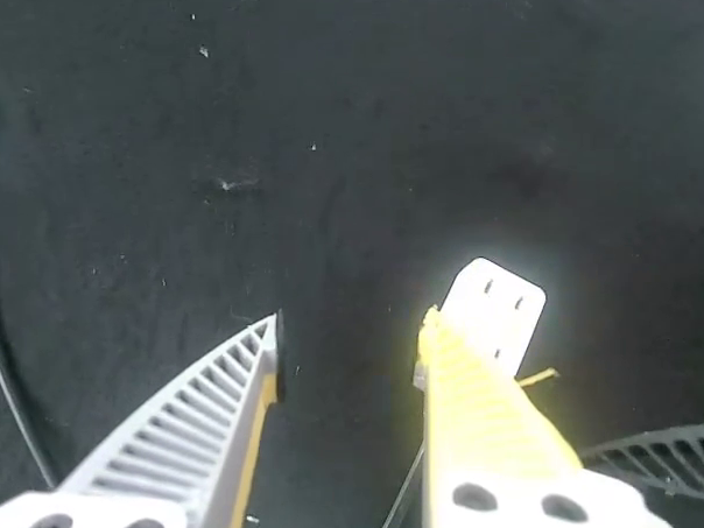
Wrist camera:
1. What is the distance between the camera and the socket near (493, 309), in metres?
Around 0.185 metres
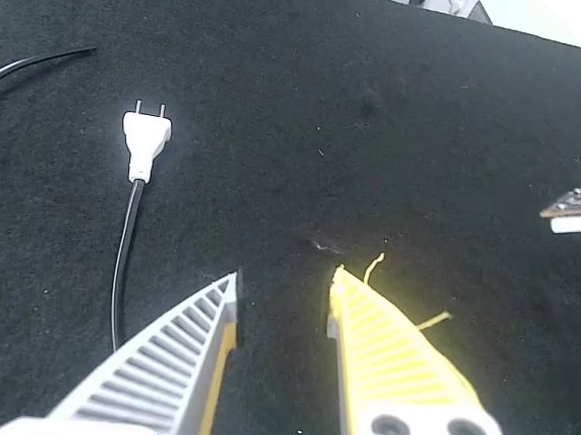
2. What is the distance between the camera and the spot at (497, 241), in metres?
Around 0.263 metres
